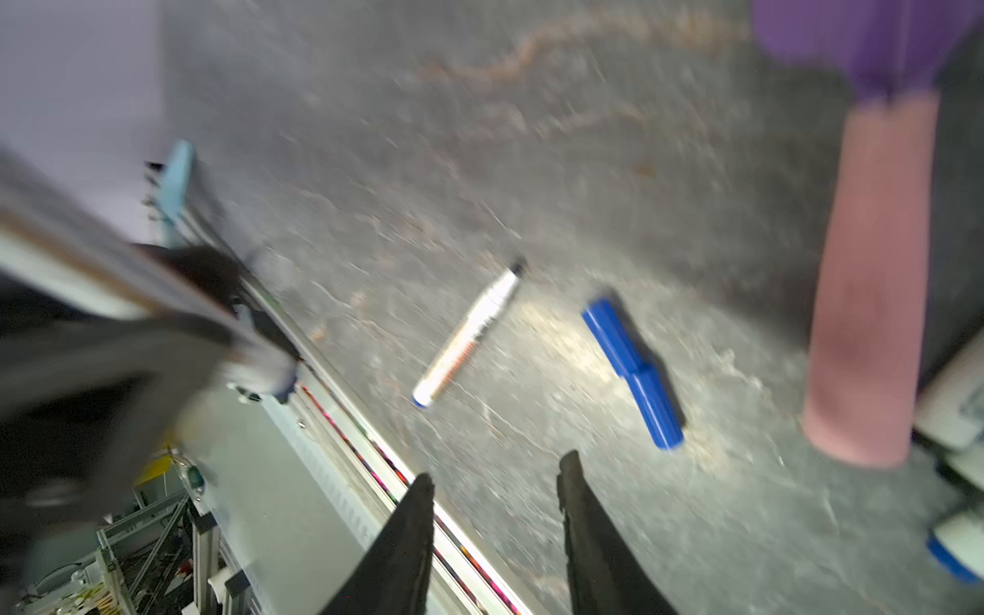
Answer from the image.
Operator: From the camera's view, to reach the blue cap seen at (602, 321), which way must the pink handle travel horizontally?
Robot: left
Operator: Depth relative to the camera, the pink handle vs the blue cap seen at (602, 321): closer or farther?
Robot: closer
